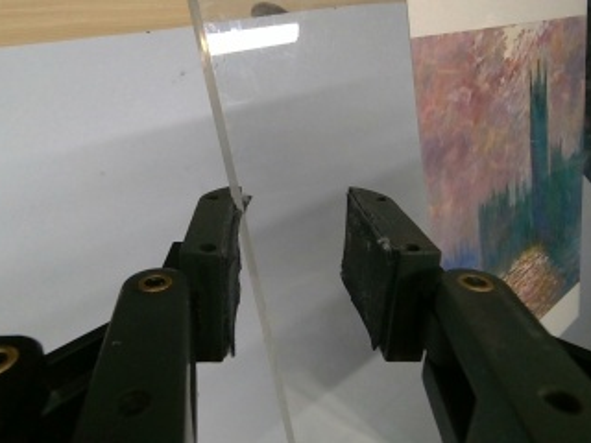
Is the panel at <311, 111> set back farther from the camera than the spot at pixel <455, 200>? (Y/N)
N
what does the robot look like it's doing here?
Possibly handling a clear sheet
How far away from the viewer does the spot at pixel <309, 34> sit? Measure in cm.
11.5 centimeters
how far away is the spot at pixel <217, 318> from the camera in this shot
Measure in cm.
8.1 centimeters
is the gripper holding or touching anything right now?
Unclear, maybe the clear sheet's edge
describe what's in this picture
An open black two-finger gripper is over a pale surface with a clear plastic-like sheet between or near its fingers and a colorful painting-style print on the right.
